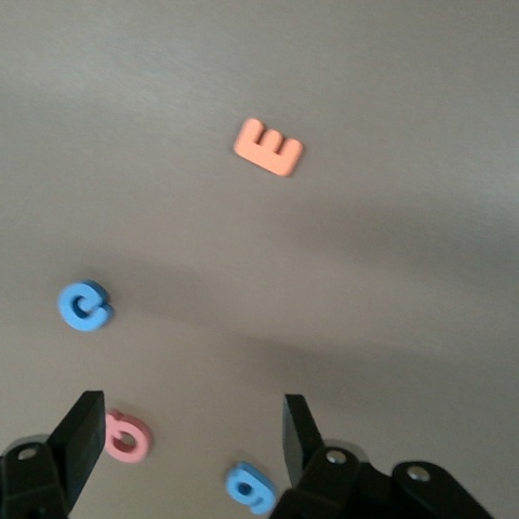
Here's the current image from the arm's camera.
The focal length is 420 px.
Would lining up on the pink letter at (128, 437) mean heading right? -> No.
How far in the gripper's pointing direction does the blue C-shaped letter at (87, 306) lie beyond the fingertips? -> 10.4 centimetres more.
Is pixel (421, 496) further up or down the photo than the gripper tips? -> Pixel (421, 496) is further down in the photo.
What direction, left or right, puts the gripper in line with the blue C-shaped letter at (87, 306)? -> That's left.
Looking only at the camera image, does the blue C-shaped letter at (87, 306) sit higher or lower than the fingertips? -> In the camera image, the blue C-shaped letter at (87, 306) appears higher than the fingertips.
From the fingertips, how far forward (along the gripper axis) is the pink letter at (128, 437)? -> Something like 12.0 centimetres.
